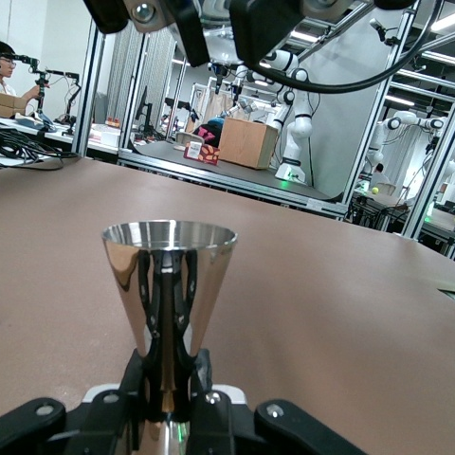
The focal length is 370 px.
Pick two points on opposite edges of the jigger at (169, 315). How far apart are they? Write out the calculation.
Real size ≈ 7.5 cm
Edges: (169, 220), (169, 421)
Apparent size = 421 - 220 = 201 px
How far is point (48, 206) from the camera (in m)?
0.62
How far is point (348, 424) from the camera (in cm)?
27.3
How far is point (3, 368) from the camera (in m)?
0.24
